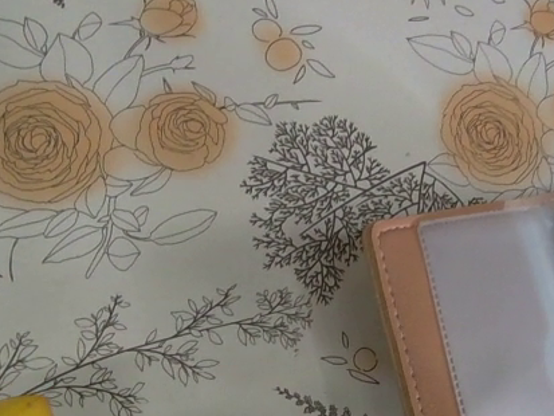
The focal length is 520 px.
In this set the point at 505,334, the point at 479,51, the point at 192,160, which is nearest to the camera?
the point at 505,334

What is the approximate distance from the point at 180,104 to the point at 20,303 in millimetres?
75

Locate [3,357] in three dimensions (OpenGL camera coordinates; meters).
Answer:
(-0.074, -0.041, -0.144)

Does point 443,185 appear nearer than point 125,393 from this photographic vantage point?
No

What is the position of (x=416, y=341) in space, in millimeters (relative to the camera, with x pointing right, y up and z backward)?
(35, -34, -128)

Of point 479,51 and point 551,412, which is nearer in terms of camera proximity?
point 551,412

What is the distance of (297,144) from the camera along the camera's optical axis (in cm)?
17.0

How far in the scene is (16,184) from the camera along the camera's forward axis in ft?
0.509

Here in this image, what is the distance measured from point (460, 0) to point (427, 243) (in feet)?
0.347

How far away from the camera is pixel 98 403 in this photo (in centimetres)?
14.4

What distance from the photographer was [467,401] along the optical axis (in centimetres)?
13.0

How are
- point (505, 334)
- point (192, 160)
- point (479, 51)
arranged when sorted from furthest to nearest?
point (479, 51) → point (192, 160) → point (505, 334)

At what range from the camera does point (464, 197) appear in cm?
17.4

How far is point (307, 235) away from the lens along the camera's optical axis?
0.163m

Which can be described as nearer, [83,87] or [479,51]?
[83,87]

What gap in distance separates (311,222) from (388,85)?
0.056 m

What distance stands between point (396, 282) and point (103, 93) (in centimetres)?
10.5

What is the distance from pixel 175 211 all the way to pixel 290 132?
4.5 centimetres

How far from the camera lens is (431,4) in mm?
190

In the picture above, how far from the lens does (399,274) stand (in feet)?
0.431

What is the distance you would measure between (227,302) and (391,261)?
0.052 m

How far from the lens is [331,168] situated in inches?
6.68

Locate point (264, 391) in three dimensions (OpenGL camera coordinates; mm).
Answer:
(-3, -53, -151)
